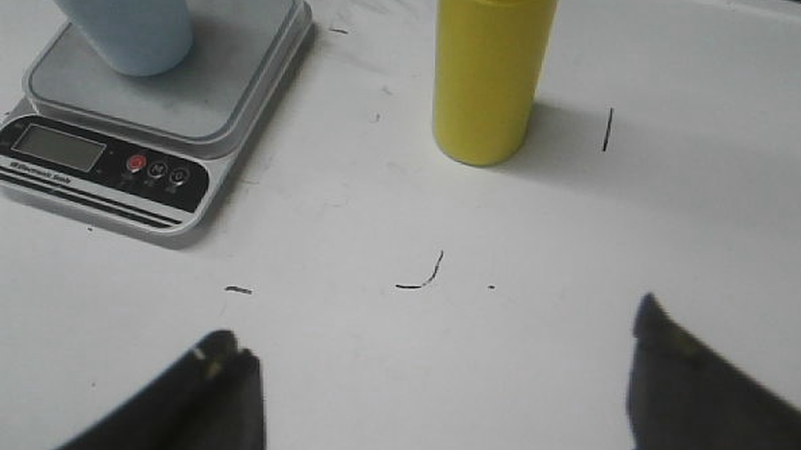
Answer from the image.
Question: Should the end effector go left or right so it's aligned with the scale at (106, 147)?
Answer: left

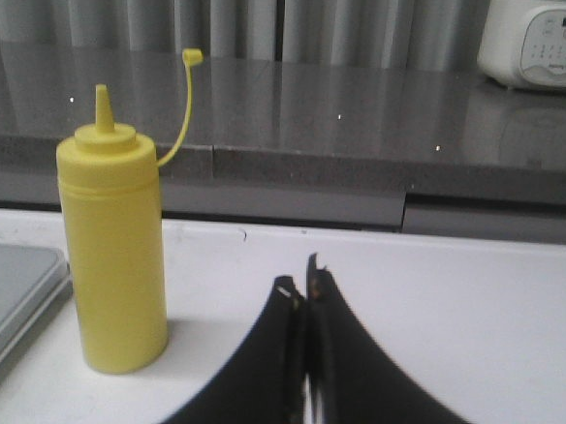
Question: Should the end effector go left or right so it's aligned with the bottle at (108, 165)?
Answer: left

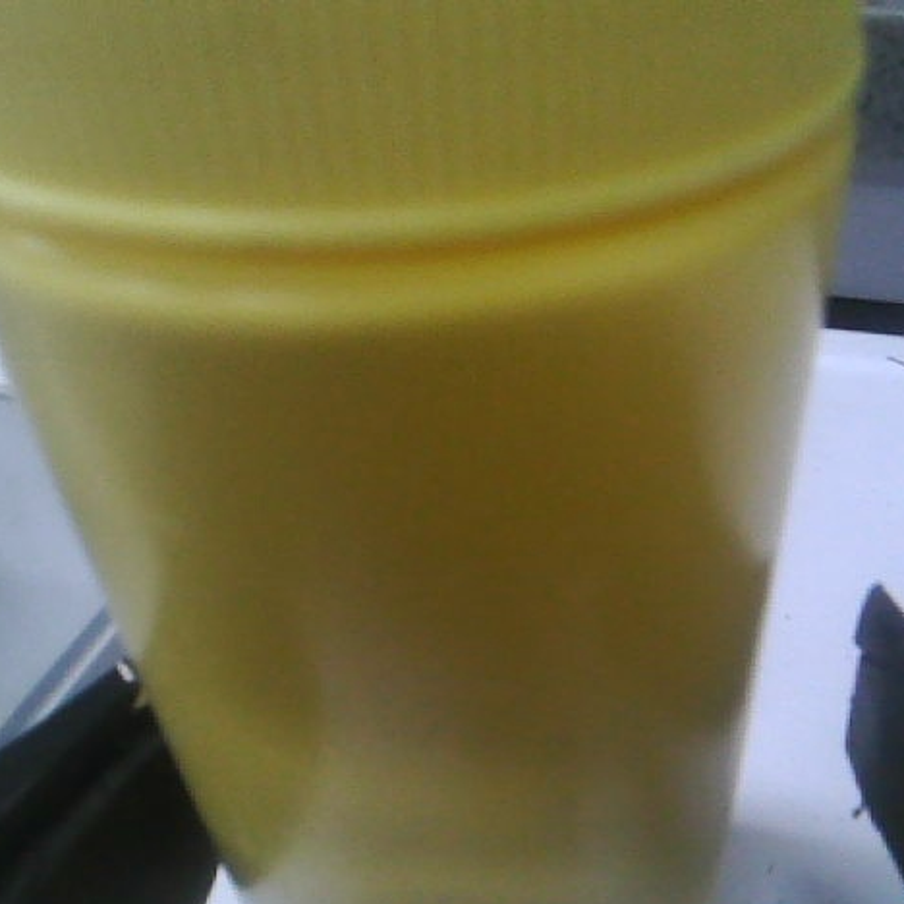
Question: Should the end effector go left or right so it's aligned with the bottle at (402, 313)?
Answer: left

